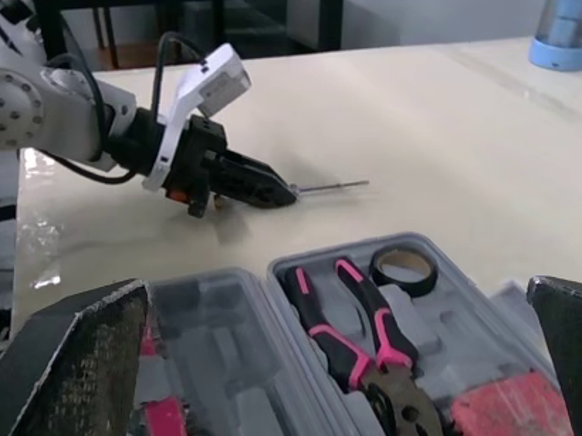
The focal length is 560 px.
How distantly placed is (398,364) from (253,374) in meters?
0.077

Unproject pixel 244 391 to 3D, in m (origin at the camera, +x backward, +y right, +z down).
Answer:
(-0.279, -0.024, 0.088)

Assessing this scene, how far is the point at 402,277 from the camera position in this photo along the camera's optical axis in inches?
14.18

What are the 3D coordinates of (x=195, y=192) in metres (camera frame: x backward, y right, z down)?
(-0.416, -0.071, -0.019)

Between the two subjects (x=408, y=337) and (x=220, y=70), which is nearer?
(x=408, y=337)

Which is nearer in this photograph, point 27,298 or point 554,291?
point 554,291

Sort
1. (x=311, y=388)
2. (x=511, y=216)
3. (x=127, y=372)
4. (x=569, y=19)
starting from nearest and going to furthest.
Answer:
1. (x=127, y=372)
2. (x=311, y=388)
3. (x=511, y=216)
4. (x=569, y=19)

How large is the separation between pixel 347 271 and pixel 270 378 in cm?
9.0

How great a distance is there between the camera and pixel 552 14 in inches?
29.22

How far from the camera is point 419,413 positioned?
266 millimetres

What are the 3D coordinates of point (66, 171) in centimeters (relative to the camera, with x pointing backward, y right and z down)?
(-50.9, -20.4, -4.2)

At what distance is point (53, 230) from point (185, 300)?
0.489ft

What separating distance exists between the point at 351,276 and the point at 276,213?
120 mm

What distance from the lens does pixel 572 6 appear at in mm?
722

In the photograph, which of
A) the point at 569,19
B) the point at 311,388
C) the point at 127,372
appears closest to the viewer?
the point at 127,372

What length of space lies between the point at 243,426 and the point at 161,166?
0.673 ft

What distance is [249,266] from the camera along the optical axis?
38.8cm

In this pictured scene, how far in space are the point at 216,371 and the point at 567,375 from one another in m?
0.233

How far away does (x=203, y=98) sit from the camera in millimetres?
405

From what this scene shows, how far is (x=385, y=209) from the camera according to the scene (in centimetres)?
45.8

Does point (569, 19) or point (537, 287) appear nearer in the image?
point (537, 287)

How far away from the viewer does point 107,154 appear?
1.340 feet

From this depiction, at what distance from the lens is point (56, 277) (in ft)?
1.233
